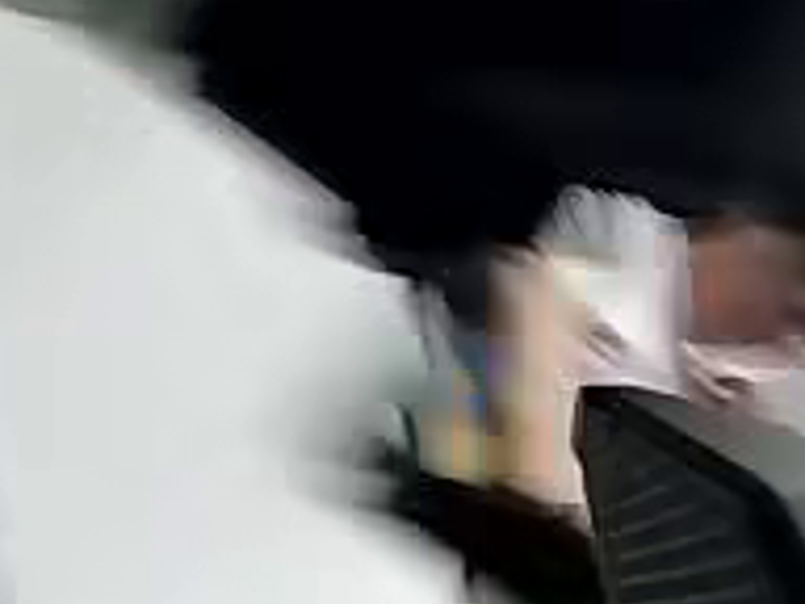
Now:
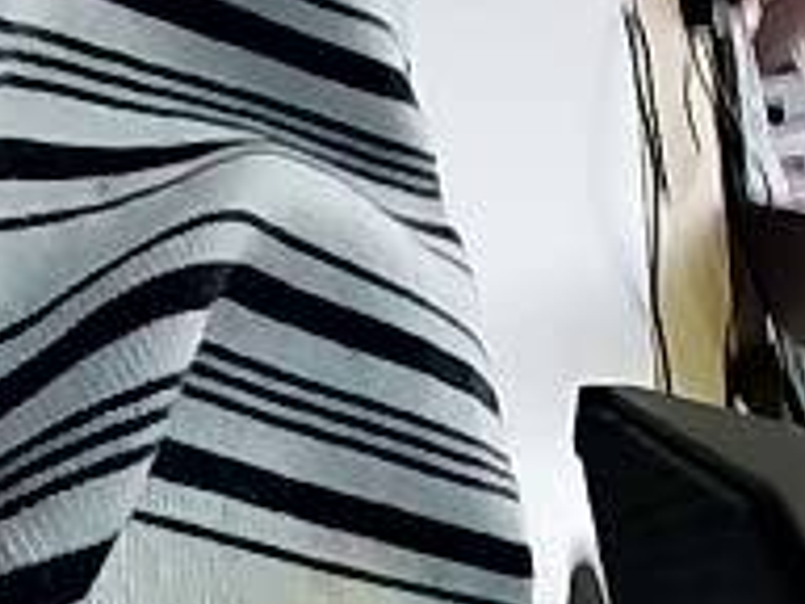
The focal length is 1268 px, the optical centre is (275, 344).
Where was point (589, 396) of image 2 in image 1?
on the gripper
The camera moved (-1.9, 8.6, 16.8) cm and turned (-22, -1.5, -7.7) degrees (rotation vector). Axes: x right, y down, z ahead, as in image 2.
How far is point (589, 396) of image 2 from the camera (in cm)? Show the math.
Same point in image 1: it moves with the camera, so can't triangulate
Depth by eye ~ 9.5 cm
